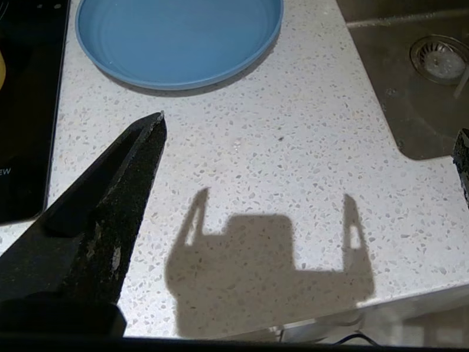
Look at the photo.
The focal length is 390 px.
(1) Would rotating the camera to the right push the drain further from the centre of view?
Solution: no
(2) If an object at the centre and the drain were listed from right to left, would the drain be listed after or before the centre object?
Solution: before
